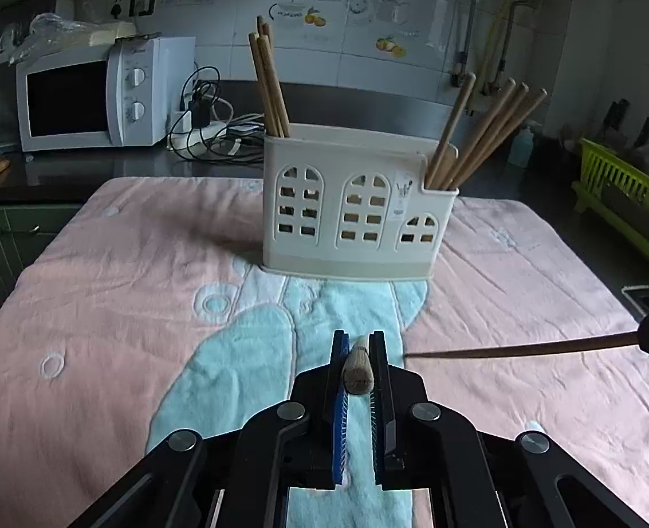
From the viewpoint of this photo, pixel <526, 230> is 53.0 centimetres away.
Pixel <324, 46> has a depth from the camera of 91.1 centimetres.
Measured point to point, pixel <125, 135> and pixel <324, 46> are 62.3 centimetres apart.
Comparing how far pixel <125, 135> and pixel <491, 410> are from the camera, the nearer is pixel <491, 410>.
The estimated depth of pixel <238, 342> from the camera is 28.4 centimetres.
